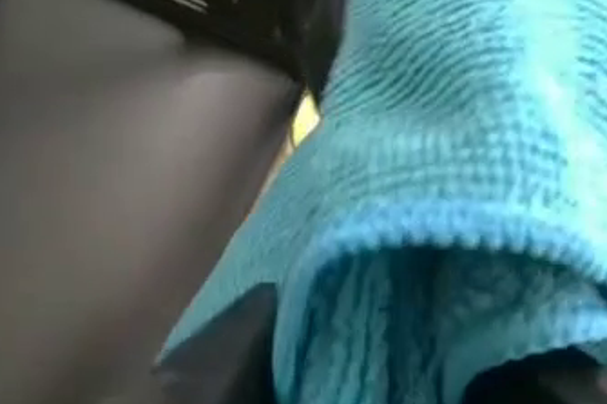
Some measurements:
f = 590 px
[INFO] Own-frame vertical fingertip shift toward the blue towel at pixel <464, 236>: up
